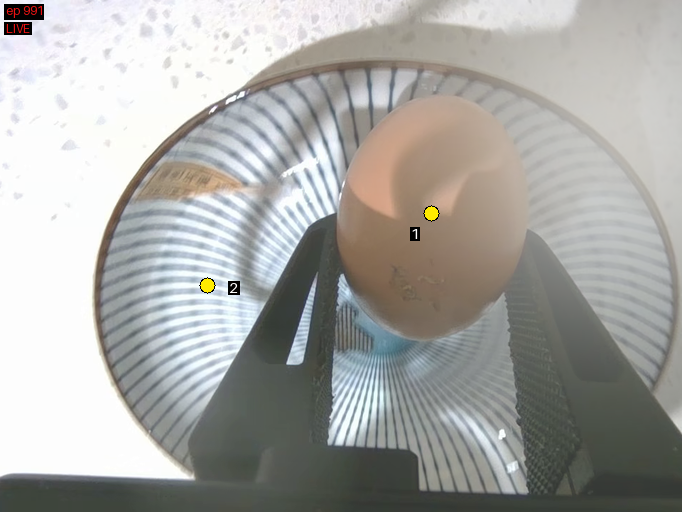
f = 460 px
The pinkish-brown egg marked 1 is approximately 4.3 centimeters in width.
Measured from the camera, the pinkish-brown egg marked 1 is 9.3 centimeters away.
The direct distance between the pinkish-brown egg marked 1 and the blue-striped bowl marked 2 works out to 10.2 centimeters.
